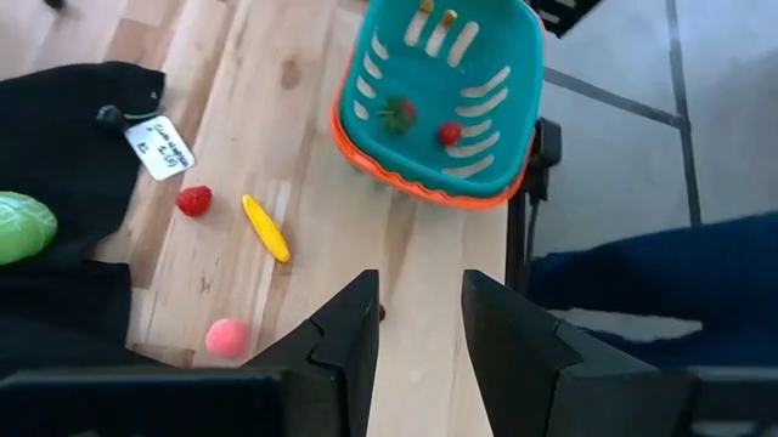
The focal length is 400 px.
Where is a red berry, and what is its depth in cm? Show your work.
Location: (195, 199)
Edges: (193, 187), (193, 217)
Span in pixels = 217 - 187 = 30 px
Real span ~ 2.5 cm
Distance = focal length * real span / span in pixels = 400 * 2.5 / 30 = 33.3 cm
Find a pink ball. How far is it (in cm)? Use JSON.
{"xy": [229, 338], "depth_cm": 29.9}
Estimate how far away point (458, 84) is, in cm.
45.0
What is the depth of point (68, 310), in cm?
27.4
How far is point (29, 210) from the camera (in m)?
0.27
